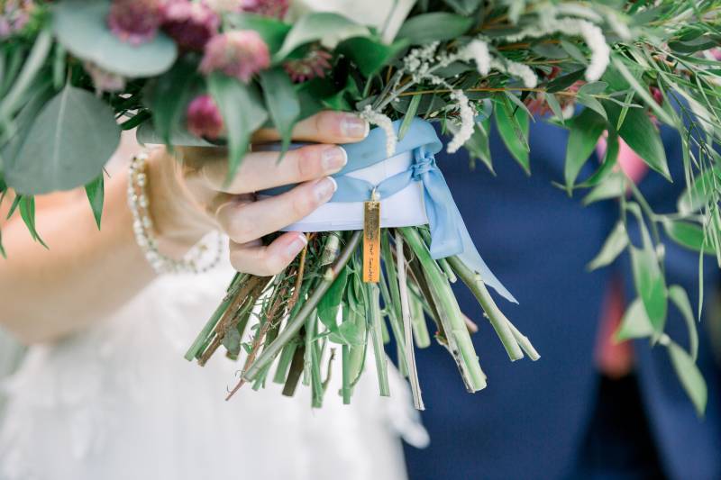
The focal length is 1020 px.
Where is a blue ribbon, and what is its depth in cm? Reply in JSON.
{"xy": [432, 188], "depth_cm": 50.4}
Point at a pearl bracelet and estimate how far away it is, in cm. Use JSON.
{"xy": [148, 229], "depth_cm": 63.3}
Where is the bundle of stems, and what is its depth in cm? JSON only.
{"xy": [351, 315], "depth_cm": 52.3}
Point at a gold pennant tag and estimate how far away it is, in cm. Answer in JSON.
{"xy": [371, 240], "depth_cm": 49.8}
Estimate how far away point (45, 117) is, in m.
0.40
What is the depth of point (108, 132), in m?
0.41
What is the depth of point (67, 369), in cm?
74.2
